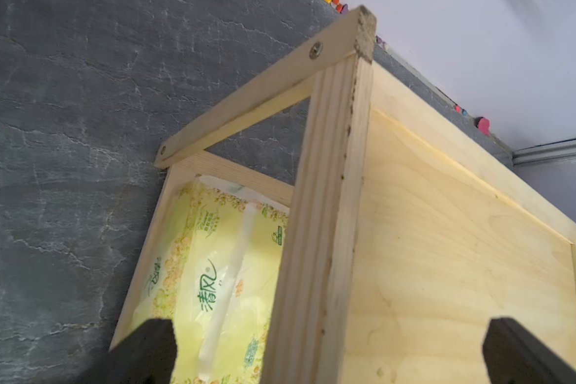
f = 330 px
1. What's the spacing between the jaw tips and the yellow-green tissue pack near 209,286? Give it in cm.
~15.7 centimeters.
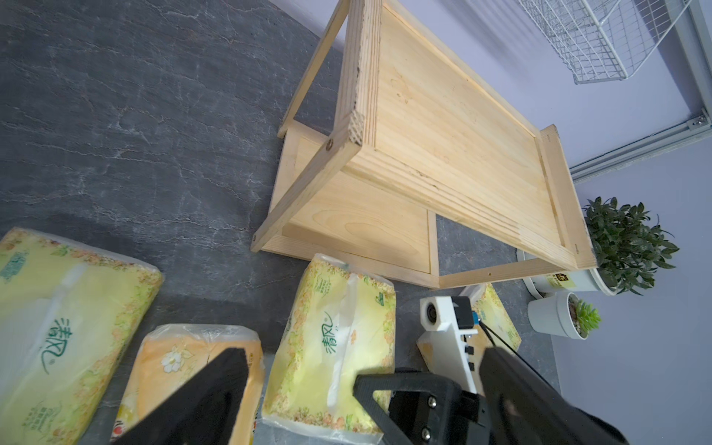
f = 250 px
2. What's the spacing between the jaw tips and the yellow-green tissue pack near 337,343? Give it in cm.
~12.0 centimeters.
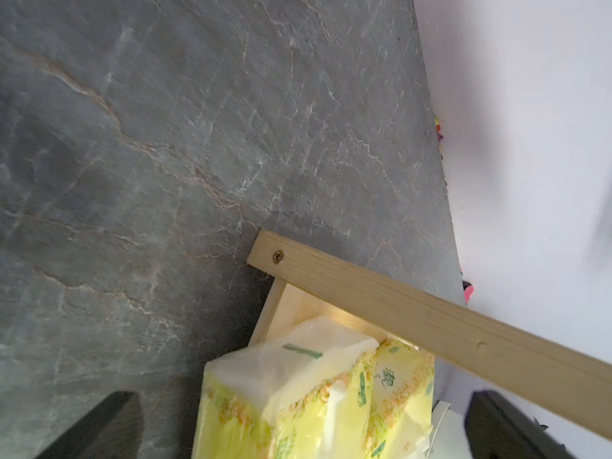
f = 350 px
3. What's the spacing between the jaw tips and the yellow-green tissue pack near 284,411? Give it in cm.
~3.8 centimeters.
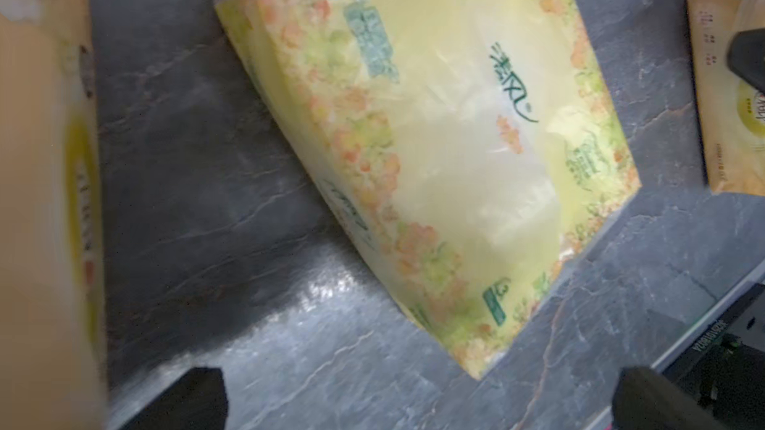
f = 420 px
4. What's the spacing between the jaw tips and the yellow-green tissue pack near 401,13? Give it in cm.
~8.3 centimeters.
